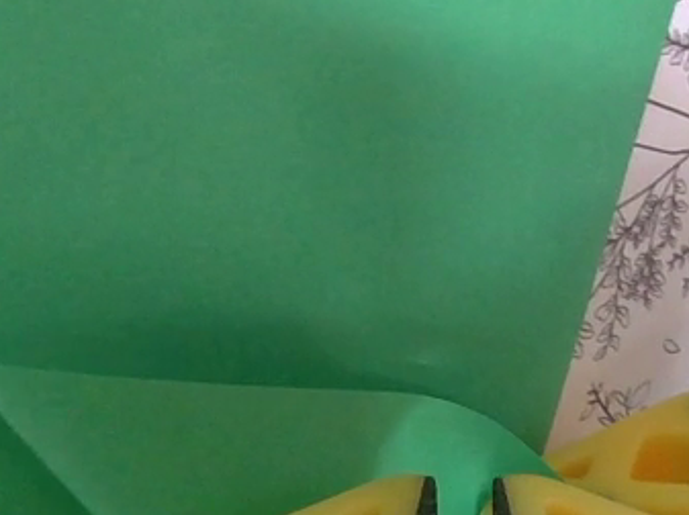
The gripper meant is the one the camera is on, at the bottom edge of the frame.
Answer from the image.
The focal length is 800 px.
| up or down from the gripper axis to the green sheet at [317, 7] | Up |
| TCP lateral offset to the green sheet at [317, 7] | Left 1.8 cm |
